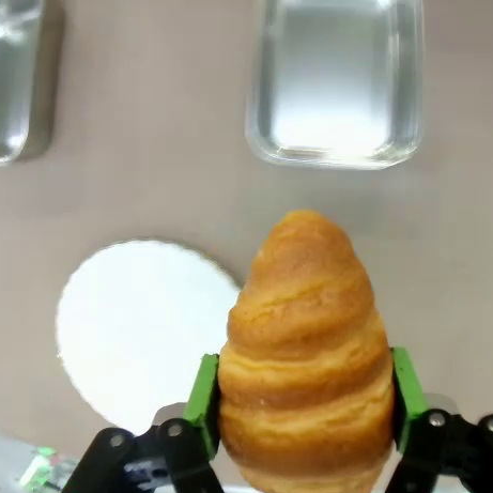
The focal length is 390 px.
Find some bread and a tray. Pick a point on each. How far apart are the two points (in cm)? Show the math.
Bread: pixel (305, 360), depth ≈ 11.8 cm
Tray: pixel (334, 101), depth ≈ 31.9 cm
Difference across the image ≈ 17.8 cm
Depth difference = 31.9 − 11.8 = 20.1 cm
Straight-line distance = √(difference across the image² + depth difference²) = √(17.8² + 20.1²) = 26.8 cm
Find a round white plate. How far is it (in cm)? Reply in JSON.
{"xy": [143, 307], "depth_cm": 35.8}
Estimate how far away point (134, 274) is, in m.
0.349
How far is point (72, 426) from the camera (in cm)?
41.2
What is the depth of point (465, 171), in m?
0.328
